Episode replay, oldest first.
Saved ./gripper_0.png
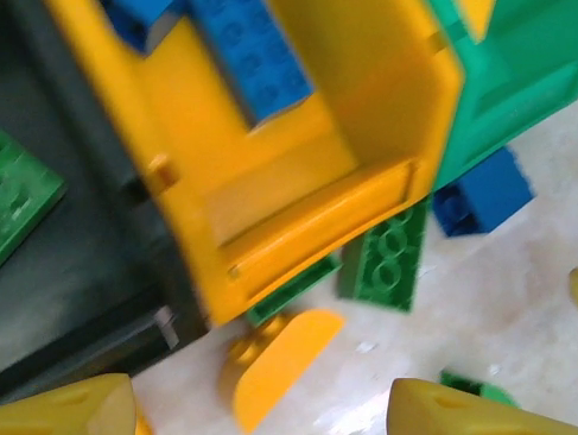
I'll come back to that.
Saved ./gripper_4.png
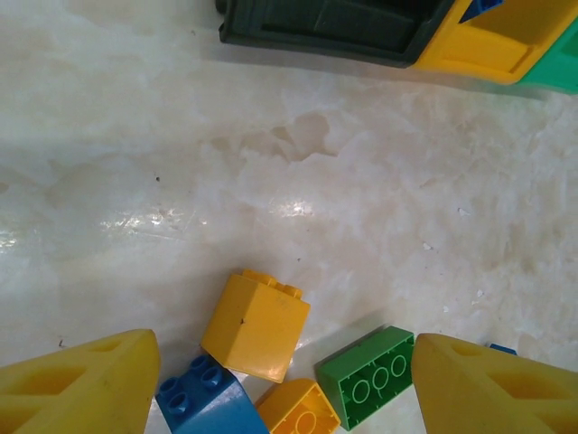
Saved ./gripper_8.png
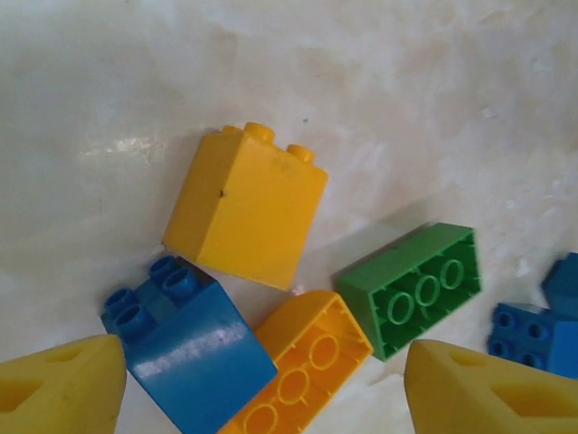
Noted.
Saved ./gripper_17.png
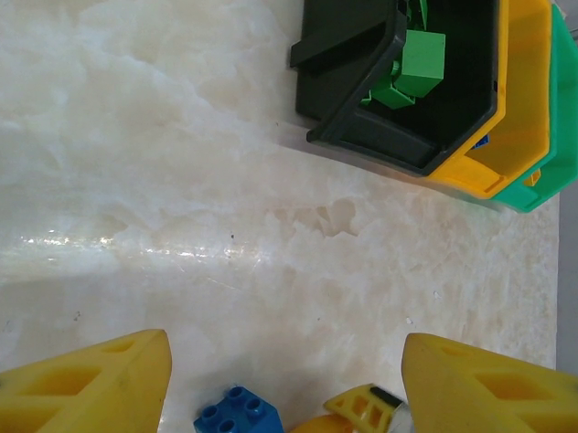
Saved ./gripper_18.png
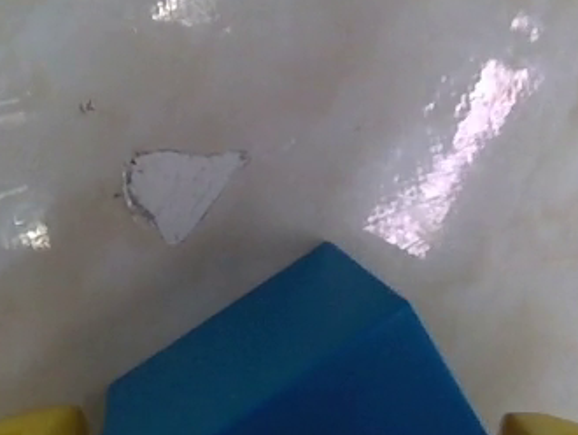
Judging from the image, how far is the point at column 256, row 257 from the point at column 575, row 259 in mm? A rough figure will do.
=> approx. 52 mm
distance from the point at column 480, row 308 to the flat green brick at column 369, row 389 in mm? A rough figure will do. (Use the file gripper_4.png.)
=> approx. 150 mm
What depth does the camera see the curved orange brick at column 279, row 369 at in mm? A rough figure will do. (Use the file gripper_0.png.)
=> approx. 191 mm
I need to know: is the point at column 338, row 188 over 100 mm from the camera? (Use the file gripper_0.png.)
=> yes
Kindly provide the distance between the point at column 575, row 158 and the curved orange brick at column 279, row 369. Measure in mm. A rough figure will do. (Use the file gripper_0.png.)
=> approx. 241 mm
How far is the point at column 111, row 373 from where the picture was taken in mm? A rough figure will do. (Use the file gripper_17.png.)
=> approx. 67 mm
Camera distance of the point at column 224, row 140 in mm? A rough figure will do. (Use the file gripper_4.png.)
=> approx. 181 mm
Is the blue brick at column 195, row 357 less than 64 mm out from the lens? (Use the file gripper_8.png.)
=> no
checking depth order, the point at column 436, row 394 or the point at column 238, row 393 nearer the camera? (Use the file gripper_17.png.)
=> the point at column 436, row 394
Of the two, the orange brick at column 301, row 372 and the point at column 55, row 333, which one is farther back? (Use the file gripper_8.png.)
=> the orange brick at column 301, row 372
